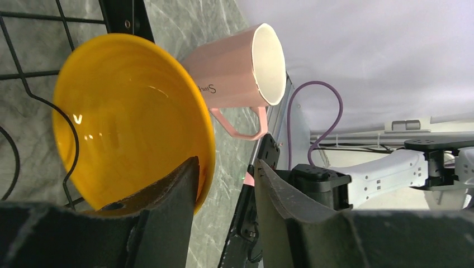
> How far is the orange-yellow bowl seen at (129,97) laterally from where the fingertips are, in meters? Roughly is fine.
left by 0.07 m
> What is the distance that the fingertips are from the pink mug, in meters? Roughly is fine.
0.12 m
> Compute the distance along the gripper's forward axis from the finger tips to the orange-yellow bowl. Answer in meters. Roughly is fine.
0.04 m
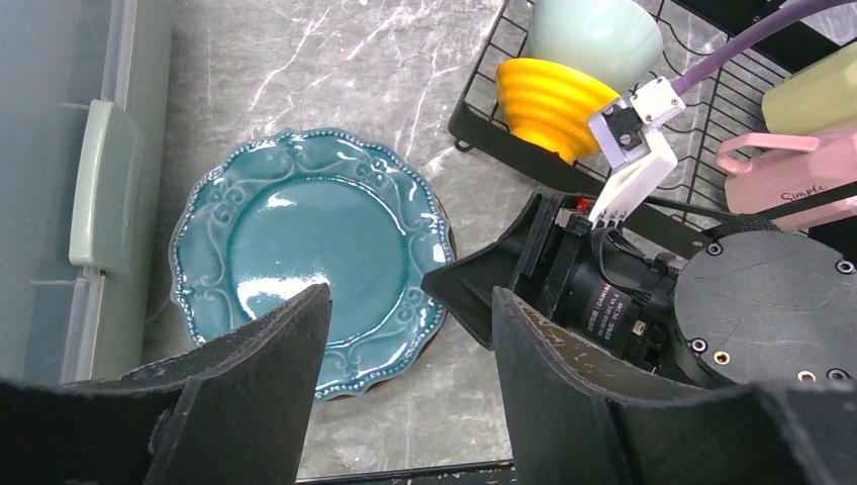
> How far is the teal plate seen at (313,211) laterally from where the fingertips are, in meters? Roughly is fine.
left by 0.09 m
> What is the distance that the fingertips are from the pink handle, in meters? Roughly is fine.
0.42 m
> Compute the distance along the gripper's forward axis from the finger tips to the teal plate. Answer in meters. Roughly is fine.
0.16 m
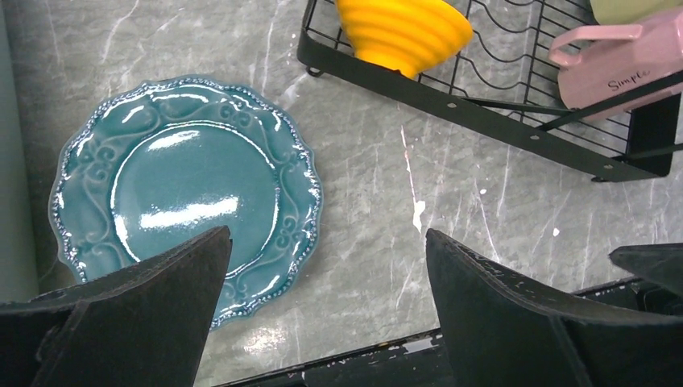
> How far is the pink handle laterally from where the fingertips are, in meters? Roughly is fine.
right by 0.25 m
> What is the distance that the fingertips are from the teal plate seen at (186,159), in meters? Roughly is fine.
0.19 m
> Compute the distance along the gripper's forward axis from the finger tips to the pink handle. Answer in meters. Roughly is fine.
0.26 m
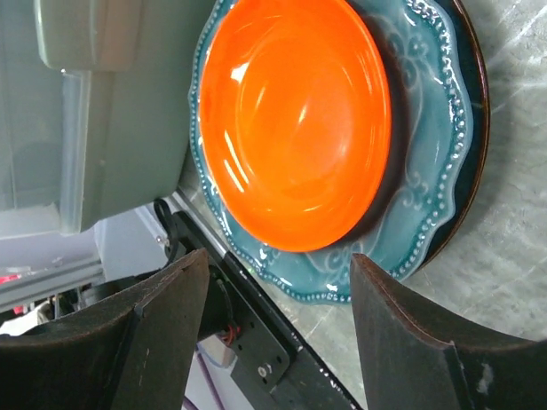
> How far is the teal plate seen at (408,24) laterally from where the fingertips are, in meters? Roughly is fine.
right by 0.06 m
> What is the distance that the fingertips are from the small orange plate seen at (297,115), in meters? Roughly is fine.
0.11 m
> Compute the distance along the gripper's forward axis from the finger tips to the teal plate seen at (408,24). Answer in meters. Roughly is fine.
0.09 m
